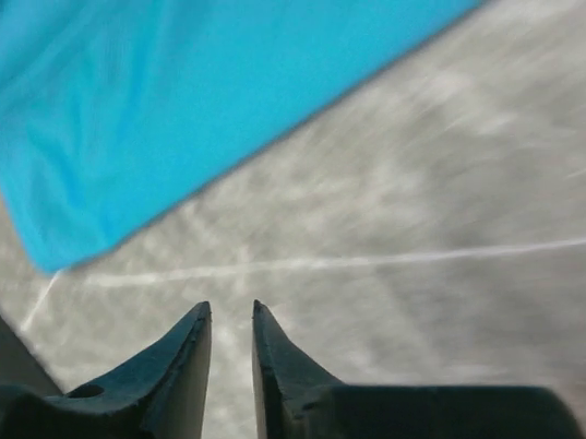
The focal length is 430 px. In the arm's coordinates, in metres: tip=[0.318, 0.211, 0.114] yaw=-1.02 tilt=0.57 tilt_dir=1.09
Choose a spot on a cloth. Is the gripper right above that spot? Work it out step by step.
Cloth: pixel (99, 108)
Spot straight below the gripper: (292, 228)
Offset right in the picture ~ -0.111 m
Offset up in the picture ~ 0.061 m
Picture right, in the arm's axes = (cos(yaw), sin(yaw)) = (cos(-1.02), sin(-1.02)) = (0.523, -0.852)
Picture up, in the arm's axes = (-sin(yaw), cos(yaw)) = (0.852, 0.523)
Move = offset right * picture right + offset up * picture up = -0.111 * (0.523, -0.852) + 0.061 * (0.852, 0.523) = (-0.006, 0.126) m
Goal = tip + move = (0.318, 0.211) + (-0.006, 0.126) = (0.312, 0.337) m
Length of the move = sqrt((-0.006)**2 + 0.126**2) = 0.126 m
Lined up (within 0.02 m)? 0.126 >= 0.02, so no
